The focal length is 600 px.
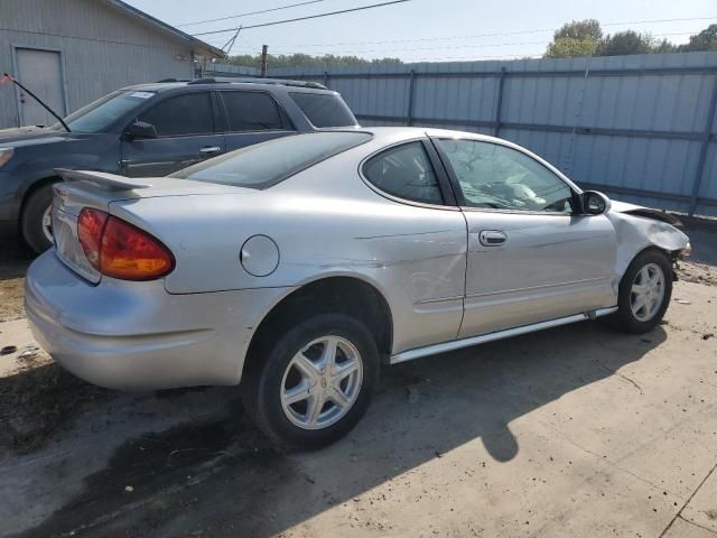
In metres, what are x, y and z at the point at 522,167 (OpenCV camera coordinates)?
(1.09, -0.67, 3.97)

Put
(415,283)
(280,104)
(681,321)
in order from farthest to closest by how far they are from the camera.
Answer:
(280,104), (681,321), (415,283)

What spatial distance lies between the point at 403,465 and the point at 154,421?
4.40 ft

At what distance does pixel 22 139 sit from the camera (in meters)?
5.83

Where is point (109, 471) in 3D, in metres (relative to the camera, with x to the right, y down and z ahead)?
(-1.14, 0.93, 2.74)

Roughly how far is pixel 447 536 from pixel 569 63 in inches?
430

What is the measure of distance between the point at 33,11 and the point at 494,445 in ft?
47.2

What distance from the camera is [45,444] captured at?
9.53ft

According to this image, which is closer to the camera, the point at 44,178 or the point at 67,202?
the point at 67,202

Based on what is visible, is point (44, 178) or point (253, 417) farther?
point (44, 178)

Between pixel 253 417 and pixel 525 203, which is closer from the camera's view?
pixel 253 417

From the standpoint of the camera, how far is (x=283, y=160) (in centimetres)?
320

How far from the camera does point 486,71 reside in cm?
1287

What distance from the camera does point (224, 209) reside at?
2.57 meters

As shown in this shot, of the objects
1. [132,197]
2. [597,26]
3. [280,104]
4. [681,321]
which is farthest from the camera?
[597,26]

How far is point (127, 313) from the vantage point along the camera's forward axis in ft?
7.79

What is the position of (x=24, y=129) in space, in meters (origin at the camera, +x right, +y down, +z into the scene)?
(-3.71, -1.55, 6.64)

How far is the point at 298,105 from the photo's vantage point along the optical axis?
7.03 meters

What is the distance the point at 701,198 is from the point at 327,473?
376 inches

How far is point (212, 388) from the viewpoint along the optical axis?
11.7ft

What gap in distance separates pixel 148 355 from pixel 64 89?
13717 millimetres

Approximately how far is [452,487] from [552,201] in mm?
2087

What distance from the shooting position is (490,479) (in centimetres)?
281
